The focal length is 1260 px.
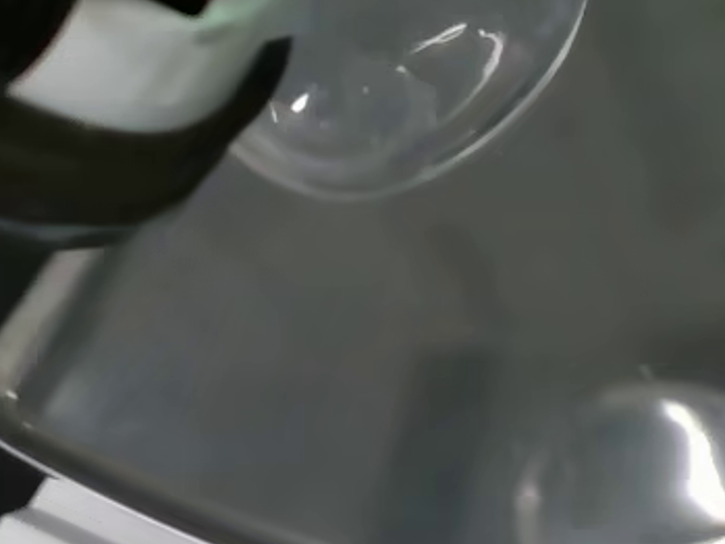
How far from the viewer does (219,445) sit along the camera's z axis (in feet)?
0.678

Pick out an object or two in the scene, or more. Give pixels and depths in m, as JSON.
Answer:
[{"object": "shiny pan", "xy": [717, 283], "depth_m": 0.187}]

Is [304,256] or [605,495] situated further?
[304,256]

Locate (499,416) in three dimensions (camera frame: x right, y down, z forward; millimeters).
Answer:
(20, 21, 188)

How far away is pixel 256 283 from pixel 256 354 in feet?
0.054

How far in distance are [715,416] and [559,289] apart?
0.034 meters

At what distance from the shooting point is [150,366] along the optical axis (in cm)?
22.6

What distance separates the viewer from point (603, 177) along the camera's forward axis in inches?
8.26

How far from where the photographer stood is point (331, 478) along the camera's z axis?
193 mm

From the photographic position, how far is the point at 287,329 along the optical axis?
21.8cm

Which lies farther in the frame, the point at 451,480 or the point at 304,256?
the point at 304,256

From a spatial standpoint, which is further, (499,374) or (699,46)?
(699,46)

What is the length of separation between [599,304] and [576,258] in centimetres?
1.1

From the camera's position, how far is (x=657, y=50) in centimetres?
22.3

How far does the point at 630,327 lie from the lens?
0.619 ft

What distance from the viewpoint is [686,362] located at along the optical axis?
181 millimetres

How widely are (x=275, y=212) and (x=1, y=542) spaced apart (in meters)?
0.082

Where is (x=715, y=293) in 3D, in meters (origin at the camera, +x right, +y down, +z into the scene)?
(0.051, 0.003, 0.186)
